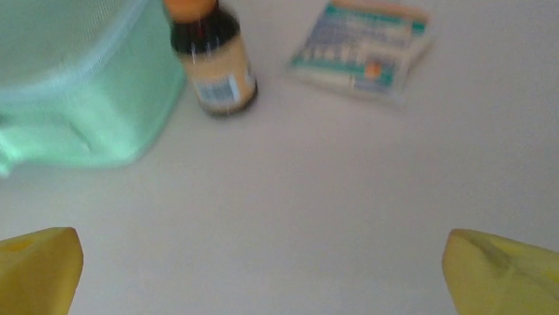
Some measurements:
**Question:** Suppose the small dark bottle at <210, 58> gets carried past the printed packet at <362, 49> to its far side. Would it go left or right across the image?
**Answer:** Right

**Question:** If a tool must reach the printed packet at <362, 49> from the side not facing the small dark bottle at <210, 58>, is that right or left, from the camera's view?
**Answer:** Right

